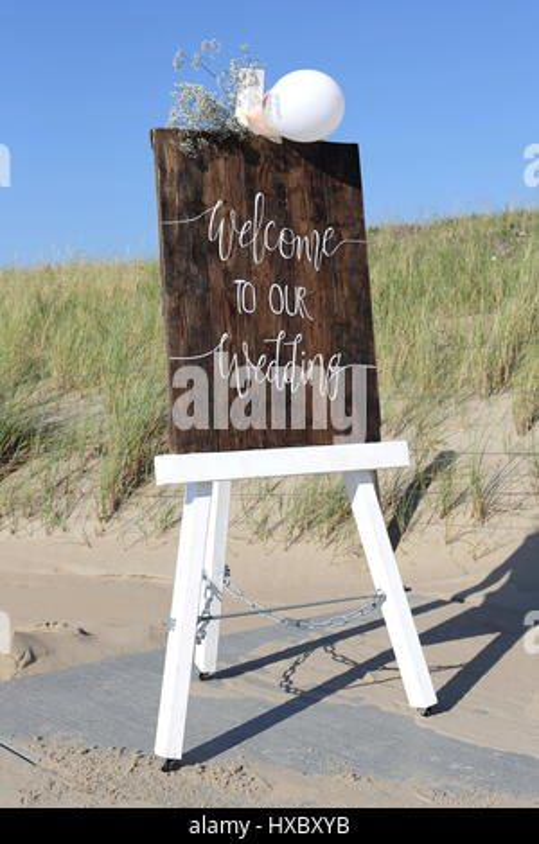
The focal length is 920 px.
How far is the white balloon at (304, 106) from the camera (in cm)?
298.8
